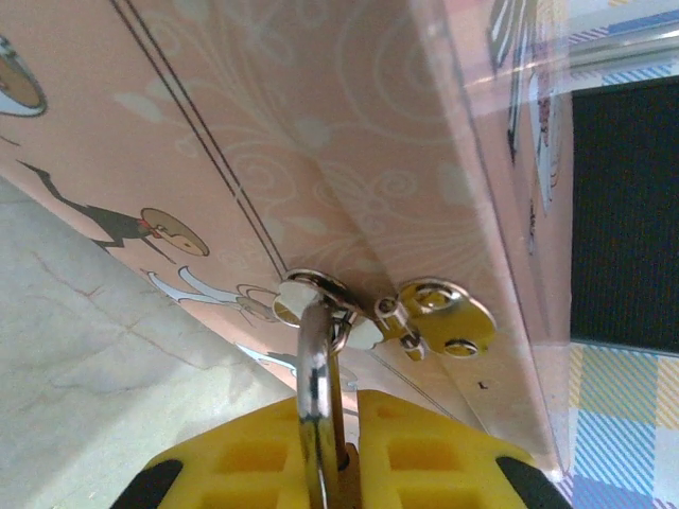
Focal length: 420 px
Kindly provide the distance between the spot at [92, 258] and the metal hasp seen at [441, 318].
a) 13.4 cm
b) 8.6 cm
b)
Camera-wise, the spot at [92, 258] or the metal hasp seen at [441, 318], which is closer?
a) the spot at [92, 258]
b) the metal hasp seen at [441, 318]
b)
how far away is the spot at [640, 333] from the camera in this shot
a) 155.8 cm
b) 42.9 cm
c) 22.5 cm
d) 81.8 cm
b)
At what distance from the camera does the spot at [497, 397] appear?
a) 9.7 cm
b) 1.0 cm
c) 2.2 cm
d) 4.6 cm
a)
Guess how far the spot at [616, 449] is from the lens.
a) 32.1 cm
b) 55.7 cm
b)
